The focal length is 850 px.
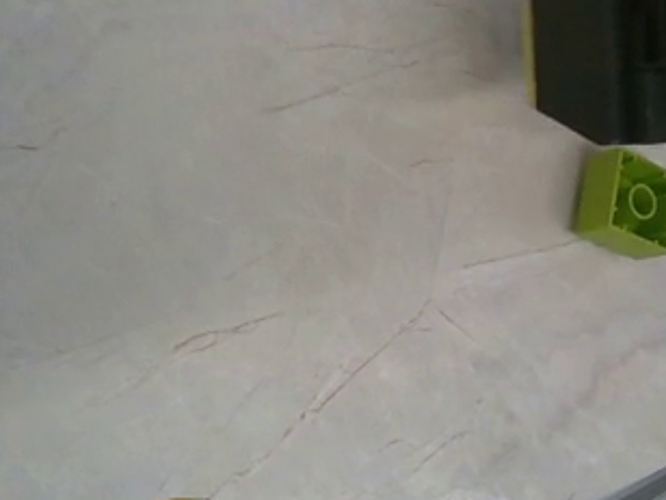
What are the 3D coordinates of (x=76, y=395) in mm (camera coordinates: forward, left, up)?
(236, 66, -38)

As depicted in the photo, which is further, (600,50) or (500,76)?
(500,76)

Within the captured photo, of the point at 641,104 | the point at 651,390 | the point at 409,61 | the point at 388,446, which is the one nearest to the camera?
the point at 641,104

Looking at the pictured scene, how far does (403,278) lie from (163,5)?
0.366 feet

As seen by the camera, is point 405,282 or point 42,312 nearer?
point 42,312

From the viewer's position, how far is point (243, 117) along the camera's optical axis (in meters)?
0.265

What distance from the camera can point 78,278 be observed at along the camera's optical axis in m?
0.240

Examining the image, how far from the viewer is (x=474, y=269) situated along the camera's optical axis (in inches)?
11.47

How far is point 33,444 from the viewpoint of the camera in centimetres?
23.0

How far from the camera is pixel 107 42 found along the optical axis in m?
0.251

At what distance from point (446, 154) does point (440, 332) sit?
2.42 inches

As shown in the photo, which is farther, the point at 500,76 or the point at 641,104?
the point at 500,76

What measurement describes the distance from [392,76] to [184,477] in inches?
5.62

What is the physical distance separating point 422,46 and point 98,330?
14.3 centimetres

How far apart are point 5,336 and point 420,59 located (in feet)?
0.514

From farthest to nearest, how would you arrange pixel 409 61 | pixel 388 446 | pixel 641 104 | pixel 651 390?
1. pixel 651 390
2. pixel 409 61
3. pixel 388 446
4. pixel 641 104

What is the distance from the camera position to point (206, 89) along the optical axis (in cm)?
26.1

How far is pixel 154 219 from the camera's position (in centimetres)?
25.0

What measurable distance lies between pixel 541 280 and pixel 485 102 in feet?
0.222

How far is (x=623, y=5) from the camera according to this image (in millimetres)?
221

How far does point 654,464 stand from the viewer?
1.025ft

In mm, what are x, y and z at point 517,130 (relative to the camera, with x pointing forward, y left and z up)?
(307, -68, 44)

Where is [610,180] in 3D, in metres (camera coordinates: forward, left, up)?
(0.296, -0.100, 0.025)
